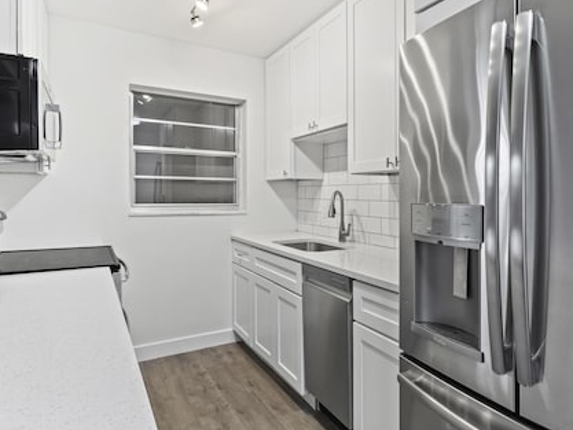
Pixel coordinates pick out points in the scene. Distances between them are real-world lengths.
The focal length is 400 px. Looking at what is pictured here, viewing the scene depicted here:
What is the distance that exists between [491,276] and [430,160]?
38cm

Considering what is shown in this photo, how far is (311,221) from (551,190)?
106 inches

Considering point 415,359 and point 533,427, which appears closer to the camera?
point 533,427

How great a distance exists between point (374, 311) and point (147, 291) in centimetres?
202

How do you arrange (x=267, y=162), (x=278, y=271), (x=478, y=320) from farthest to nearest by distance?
(x=267, y=162)
(x=278, y=271)
(x=478, y=320)

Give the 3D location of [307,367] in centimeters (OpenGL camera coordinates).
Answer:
(12, -84, -229)

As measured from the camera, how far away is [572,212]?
0.78 metres

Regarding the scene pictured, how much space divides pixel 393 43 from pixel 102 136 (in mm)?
2151

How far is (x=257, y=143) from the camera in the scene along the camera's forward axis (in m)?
3.53

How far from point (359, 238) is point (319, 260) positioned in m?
0.79

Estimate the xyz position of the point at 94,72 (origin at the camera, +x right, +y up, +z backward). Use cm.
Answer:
(-137, 103, -291)

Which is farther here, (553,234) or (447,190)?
(447,190)

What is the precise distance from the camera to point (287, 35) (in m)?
3.01

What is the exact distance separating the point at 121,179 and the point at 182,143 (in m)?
0.60

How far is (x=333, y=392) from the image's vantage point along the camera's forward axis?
2.06 meters

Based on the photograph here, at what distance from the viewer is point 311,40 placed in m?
2.77

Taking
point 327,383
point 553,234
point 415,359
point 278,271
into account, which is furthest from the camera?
point 278,271

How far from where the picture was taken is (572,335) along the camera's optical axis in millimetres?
789

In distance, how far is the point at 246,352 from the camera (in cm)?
325

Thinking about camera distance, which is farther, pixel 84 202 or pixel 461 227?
pixel 84 202

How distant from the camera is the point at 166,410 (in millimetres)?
2460

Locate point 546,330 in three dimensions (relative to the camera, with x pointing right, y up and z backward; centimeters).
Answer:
(55, -24, -84)

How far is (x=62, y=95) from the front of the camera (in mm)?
2828
